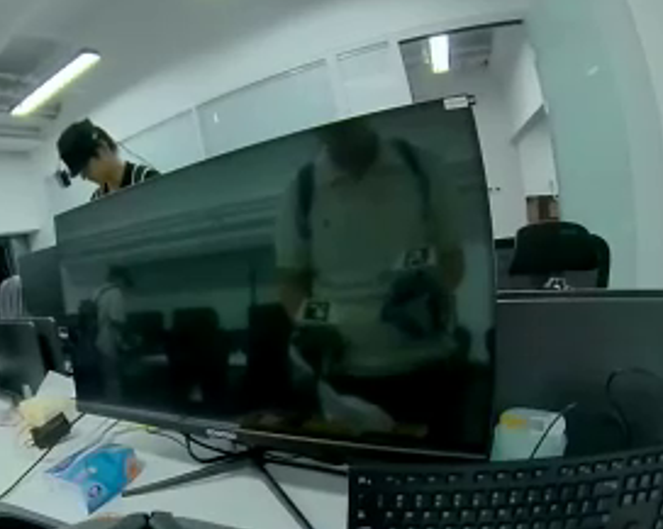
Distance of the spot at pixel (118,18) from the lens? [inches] It's about 113.8 inches away.
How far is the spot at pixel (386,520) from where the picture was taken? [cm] Roughly 34.0 centimeters from the viewpoint.
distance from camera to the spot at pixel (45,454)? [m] I'd say 0.483 meters.
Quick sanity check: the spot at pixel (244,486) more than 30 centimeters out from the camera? yes
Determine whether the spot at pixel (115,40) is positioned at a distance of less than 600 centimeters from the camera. yes
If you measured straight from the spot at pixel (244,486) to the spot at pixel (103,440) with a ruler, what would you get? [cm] Estimated: 33.9 centimeters.
